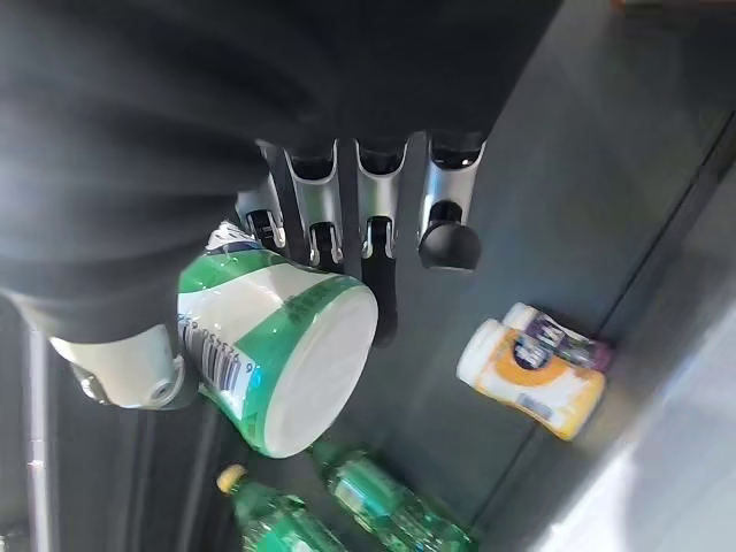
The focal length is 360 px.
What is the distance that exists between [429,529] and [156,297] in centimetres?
39.5

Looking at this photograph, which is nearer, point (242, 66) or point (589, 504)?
point (242, 66)

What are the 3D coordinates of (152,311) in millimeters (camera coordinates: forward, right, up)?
(69, -37, -3)

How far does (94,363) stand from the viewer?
7.3 centimetres

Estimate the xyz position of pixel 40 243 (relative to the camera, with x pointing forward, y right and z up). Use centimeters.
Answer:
(4.9, -4.2, 0.7)

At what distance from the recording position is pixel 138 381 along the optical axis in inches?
3.20

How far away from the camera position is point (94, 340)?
6.8 centimetres

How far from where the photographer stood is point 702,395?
10.7 centimetres

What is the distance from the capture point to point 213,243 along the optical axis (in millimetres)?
120

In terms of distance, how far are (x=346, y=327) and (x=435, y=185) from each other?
58mm

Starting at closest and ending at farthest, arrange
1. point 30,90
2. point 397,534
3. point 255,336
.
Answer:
1. point 30,90
2. point 255,336
3. point 397,534

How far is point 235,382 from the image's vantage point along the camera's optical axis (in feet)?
0.29

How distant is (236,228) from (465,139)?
8.1cm

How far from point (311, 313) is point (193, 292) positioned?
0.04m

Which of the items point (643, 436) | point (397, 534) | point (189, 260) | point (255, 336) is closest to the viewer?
point (189, 260)

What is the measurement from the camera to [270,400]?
3.35 inches

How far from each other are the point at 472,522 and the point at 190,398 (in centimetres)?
39.0

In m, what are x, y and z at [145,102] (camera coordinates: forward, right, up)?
(0.042, -0.023, 0.022)

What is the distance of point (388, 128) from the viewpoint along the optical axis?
0.260ft

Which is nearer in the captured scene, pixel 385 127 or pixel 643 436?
pixel 385 127

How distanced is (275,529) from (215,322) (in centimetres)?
29.0

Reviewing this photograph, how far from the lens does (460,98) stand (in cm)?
7.4

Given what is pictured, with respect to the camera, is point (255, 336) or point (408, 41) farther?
point (255, 336)
